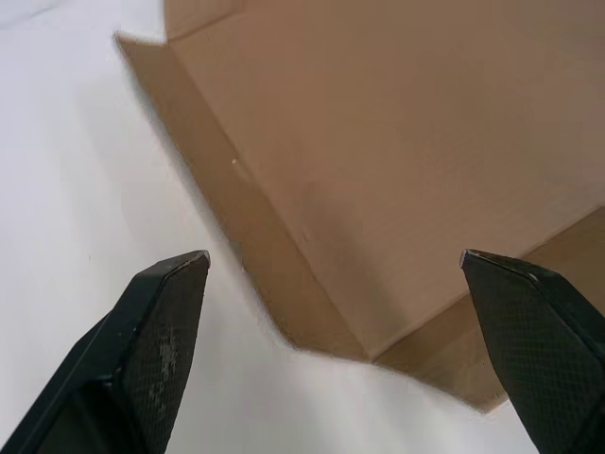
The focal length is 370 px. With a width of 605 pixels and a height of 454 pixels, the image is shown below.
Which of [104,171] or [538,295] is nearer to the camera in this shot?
[538,295]

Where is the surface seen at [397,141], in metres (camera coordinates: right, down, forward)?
(0.048, -0.044, 0.190)

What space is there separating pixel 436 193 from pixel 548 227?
0.054m

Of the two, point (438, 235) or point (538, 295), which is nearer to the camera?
point (538, 295)

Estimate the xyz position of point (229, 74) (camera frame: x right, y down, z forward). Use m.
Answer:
(-0.043, -0.089, 0.215)

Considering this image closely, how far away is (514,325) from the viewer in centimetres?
7.7

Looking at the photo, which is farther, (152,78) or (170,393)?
(152,78)

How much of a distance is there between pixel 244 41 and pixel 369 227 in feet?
0.459

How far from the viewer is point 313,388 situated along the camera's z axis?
15.4 cm

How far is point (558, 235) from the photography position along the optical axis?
0.561 ft

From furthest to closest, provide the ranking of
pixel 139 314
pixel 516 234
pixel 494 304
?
pixel 516 234 → pixel 494 304 → pixel 139 314

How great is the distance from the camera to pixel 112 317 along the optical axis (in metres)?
0.064

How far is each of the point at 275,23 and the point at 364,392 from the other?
212 millimetres

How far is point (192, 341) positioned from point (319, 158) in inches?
4.97

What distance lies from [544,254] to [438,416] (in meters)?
0.086

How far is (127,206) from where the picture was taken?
0.640ft

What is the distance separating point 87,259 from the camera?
7.22 inches

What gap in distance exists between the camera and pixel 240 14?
23.2 centimetres

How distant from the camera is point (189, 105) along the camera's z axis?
0.193 m

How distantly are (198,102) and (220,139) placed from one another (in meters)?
0.028

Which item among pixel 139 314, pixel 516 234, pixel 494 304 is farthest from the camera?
pixel 516 234

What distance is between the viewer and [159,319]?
6.7 cm

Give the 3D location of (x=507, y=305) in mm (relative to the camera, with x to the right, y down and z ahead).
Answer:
(44, 17, 80)
